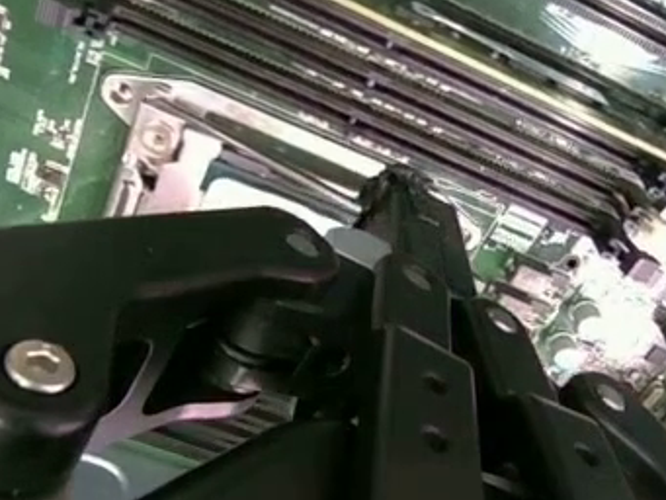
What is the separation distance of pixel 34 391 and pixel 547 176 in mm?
157

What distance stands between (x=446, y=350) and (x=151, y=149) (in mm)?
119

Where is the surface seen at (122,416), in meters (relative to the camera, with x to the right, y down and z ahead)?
(-0.026, 0.021, 0.096)

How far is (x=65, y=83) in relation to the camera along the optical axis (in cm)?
19.4

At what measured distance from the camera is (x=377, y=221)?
152 millimetres

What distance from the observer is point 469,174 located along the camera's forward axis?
198 millimetres

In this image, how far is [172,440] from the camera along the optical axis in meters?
0.256

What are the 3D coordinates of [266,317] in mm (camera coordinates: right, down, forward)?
(-9, 9, 106)

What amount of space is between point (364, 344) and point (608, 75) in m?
0.119

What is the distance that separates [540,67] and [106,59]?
10.3 cm

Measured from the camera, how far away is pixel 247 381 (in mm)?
110

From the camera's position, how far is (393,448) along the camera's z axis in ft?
0.252

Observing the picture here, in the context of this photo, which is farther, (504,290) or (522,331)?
(504,290)

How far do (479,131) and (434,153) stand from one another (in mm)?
12

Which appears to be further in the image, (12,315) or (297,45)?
(297,45)

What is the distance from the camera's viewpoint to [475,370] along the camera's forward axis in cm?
11.2

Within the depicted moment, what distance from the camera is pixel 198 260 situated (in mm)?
99

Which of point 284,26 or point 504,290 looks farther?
point 504,290

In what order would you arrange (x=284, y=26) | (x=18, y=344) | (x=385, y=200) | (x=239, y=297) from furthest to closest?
(x=284, y=26), (x=385, y=200), (x=239, y=297), (x=18, y=344)

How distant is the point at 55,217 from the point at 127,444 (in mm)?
86

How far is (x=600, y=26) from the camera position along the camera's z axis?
7.08 inches

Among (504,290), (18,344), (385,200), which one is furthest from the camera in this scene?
(504,290)

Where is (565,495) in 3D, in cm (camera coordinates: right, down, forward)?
(2.5, 2.7, 8.3)
